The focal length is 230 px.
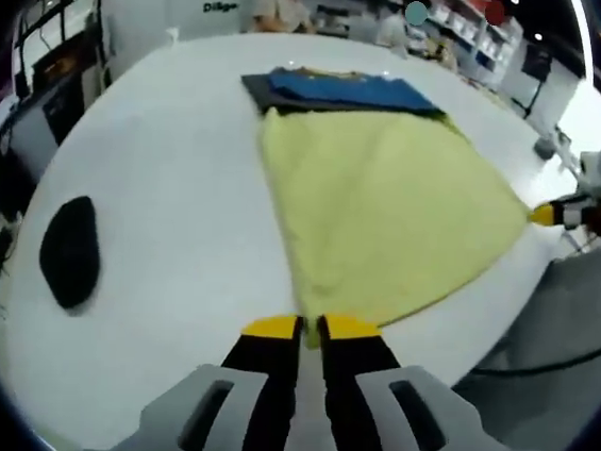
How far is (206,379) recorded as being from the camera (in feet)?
0.177

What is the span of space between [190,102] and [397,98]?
13.52 inches

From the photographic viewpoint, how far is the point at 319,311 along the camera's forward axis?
0.433 ft

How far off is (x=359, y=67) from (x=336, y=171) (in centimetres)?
45.4

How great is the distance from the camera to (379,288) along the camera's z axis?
0.474 ft

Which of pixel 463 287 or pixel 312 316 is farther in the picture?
pixel 463 287

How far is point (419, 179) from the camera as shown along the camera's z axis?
21.5cm

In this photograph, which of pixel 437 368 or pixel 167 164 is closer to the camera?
pixel 437 368

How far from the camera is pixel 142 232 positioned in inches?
5.83

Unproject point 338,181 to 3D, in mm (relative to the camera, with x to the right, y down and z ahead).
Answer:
(34, -39, 197)

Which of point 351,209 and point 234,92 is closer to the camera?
point 351,209

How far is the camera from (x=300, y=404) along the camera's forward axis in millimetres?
99

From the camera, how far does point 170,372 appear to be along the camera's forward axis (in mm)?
98

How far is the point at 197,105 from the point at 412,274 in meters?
0.327

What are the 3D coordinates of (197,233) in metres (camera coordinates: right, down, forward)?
(-0.076, 0.006, 0.155)

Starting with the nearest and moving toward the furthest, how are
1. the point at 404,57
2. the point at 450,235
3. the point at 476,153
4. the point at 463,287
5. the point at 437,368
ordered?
the point at 437,368 < the point at 463,287 < the point at 450,235 < the point at 476,153 < the point at 404,57

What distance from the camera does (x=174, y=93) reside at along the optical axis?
290 millimetres

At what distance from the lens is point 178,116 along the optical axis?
9.66 inches

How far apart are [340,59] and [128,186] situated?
60.6cm

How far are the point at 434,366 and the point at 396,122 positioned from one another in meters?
0.306

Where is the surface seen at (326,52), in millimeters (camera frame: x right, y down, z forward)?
(72, -520, 535)

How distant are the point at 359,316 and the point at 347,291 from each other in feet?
0.060

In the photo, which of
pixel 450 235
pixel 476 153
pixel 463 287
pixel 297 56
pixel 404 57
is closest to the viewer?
pixel 463 287
